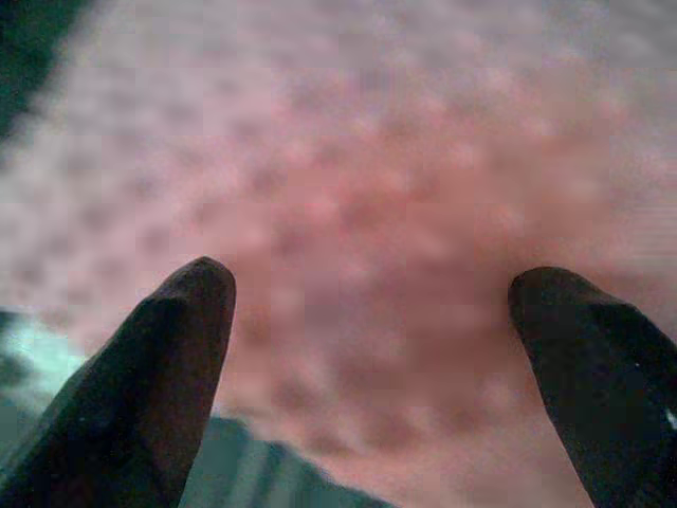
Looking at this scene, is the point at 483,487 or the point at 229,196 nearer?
the point at 483,487

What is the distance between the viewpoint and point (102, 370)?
61 millimetres

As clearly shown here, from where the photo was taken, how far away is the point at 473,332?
100 mm

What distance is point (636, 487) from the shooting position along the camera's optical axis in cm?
6.3

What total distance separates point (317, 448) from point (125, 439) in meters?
0.06

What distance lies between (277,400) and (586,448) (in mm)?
67

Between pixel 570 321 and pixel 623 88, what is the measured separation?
0.226 feet

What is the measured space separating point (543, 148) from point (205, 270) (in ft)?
0.28

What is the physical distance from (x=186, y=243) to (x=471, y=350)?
83mm

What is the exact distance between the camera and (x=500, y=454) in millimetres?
92

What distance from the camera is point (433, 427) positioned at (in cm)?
9.6

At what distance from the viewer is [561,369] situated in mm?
80

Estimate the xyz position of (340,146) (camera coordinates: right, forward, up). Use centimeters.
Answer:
(0.1, 11.6, 2.8)

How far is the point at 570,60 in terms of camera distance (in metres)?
0.11

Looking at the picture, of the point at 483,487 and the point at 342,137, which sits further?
the point at 342,137

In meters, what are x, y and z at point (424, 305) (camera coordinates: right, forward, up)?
(0.021, 0.103, -0.013)

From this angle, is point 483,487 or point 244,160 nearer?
point 483,487

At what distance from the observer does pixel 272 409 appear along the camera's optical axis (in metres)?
0.11

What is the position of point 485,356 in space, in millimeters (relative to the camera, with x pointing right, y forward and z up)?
(34, 98, -24)

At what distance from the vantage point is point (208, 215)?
124 mm
